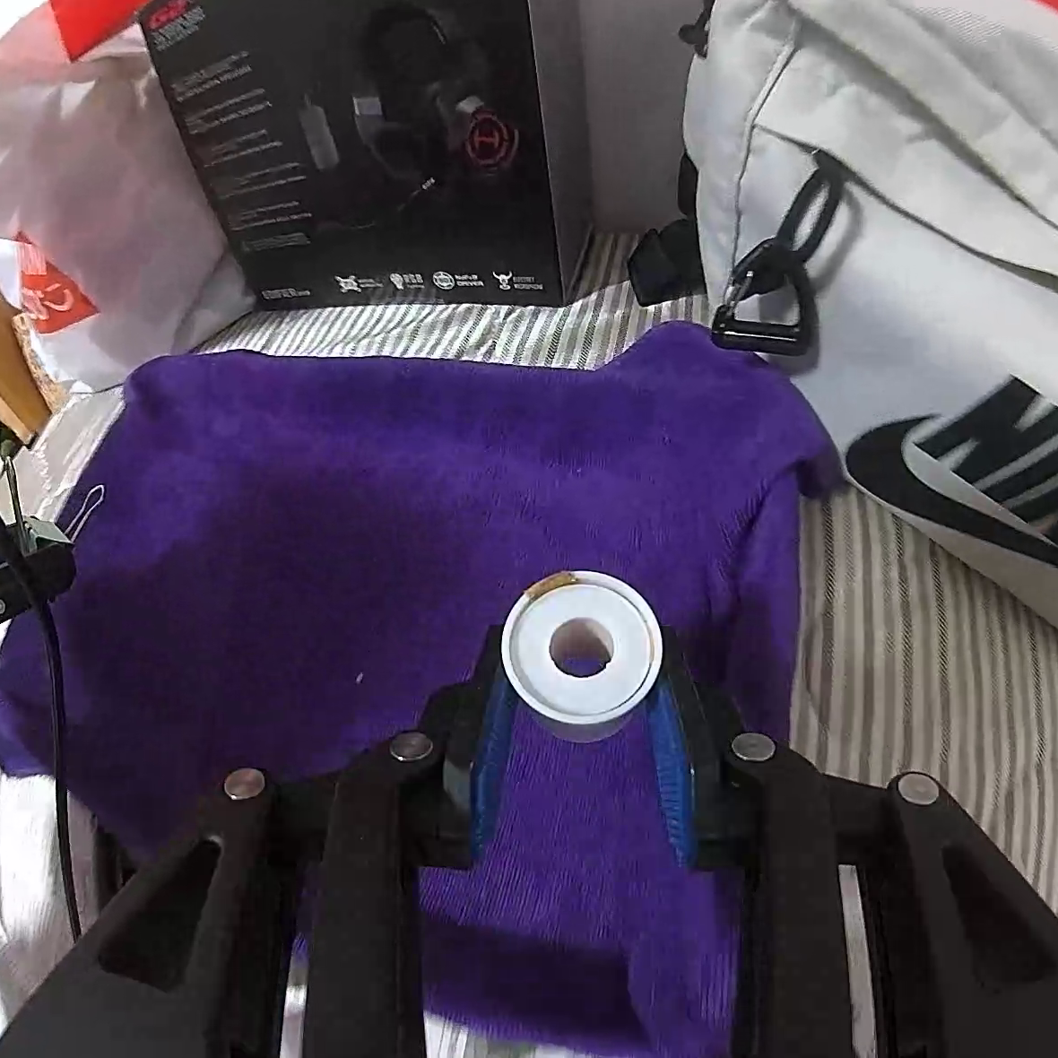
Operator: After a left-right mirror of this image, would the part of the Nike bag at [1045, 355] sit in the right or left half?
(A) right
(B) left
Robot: (B)
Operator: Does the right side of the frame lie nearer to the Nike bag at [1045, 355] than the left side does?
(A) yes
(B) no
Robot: (A)
